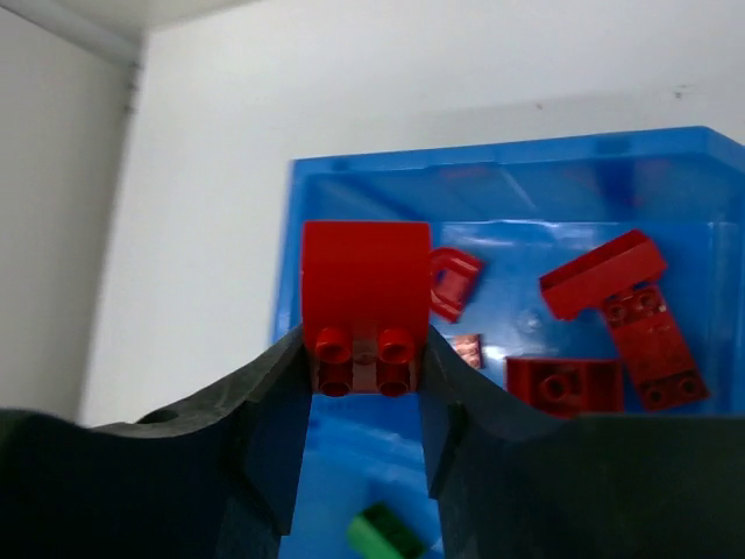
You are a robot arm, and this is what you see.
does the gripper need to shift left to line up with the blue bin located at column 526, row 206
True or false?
false
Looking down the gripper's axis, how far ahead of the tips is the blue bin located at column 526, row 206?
approximately 124 mm
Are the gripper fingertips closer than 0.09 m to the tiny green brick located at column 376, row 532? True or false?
false
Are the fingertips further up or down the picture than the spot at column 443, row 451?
up
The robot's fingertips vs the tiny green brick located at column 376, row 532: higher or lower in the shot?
higher
